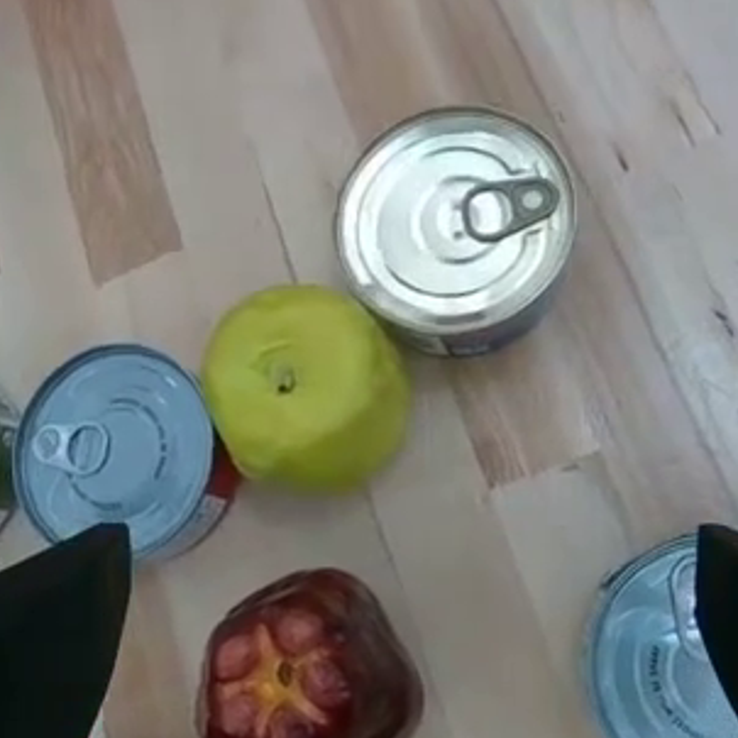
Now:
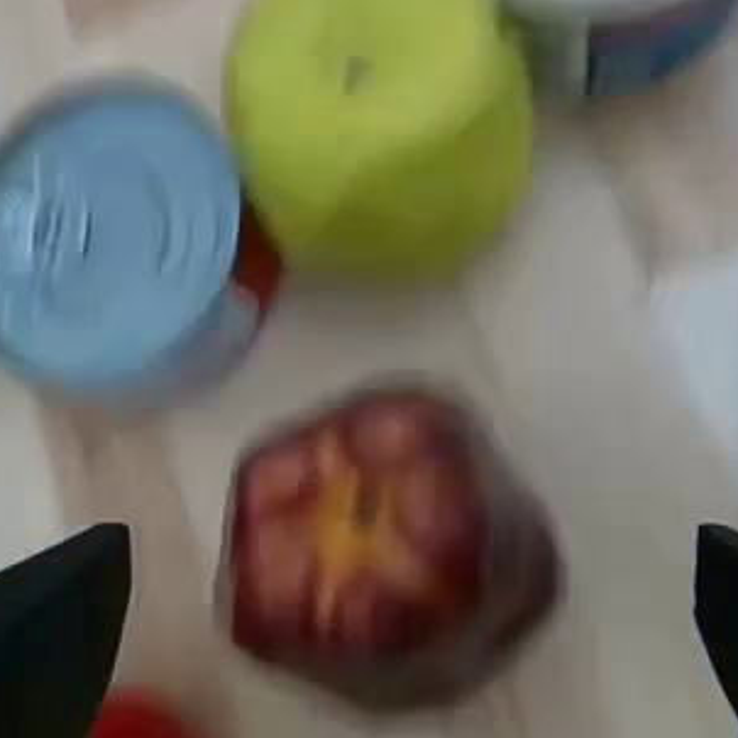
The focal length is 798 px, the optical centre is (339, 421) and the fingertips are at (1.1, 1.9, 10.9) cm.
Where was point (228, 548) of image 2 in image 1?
[204, 691]
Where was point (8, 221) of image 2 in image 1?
[51, 434]
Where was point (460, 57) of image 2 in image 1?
[351, 379]
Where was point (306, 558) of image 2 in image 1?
[249, 704]
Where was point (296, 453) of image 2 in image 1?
[245, 639]
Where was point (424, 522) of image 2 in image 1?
[318, 684]
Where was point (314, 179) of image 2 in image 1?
[258, 449]
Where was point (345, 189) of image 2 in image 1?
[278, 459]
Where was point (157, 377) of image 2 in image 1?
[155, 553]
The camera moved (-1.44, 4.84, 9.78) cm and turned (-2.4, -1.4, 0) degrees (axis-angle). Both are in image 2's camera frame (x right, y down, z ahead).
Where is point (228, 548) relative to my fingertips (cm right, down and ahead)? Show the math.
Same point in image 1: (204, 691)
Lens distortion: small
With the camera's turn undone = (204, 691) rotated by (2.4, 1.4, 0) degrees = (226, 653)
Parallax in y = 653 − 548 = 105 px
Pixels from centre = 653 − 421 = 232 px
Depth = (focal length × move down − pixels from centre × move ahead) ÷ parallax = (798 × 4.84 − 232 × 9.78) ÷ 105 = (3862.32 − 2268.96) ÷ 105 = 1593.36 ÷ 105 = 15.2 cm
Right of the camera = (x − centre x) × depth ÷ focal length = (228 − 339) × 15.2 ÷ 798 = -2.1 cm
Down from the camera = (y − centre y) × depth ÷ focal length = (548 − 421) × 15.2 ÷ 798 = 2.4 cm
Offset = (right, down, depth) − fingertips = (-2.1, 2.4, 15.2) − (1.1, 1.9, 10.9) = (-3.2, 0.5, 4.3) cm
Would the fingertips close on that exact spot? no
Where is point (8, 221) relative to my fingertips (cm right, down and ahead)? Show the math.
Same point in image 1: (51, 434)
Lens distortion: small
With the camera's turn undone = (51, 434) rotated by (2.4, 1.4, 0) degrees = (73, 401)
Parallax in y = 401 − 221 = 180 px
Pixels from centre = 401 − 421 = -20 px
Depth = (focal length × move down − pixels from centre × move ahead) ÷ parallax = (798 × 4.84 − (-20) × 9.78) ÷ 180 = (3862.32 − (-195.6)) ÷ 180 = 4057.92 ÷ 180 = 22.5 cm
Right of the camera = (x − centre x) × depth ÷ focal length = (8 − 339) × 22.5 ÷ 798 = -9.3 cm
Down from the camera = (y − centre y) × depth ÷ focal length = (221 − 421) × 22.5 ÷ 798 = -5.6 cm
Offset = (right, down, depth) − fingertips = (-9.3, -5.6, 22.5) − (1.1, 1.9, 10.9) = (-10.4, -7.5, 11.6) cm
Would the fingertips close on that exact spot? no
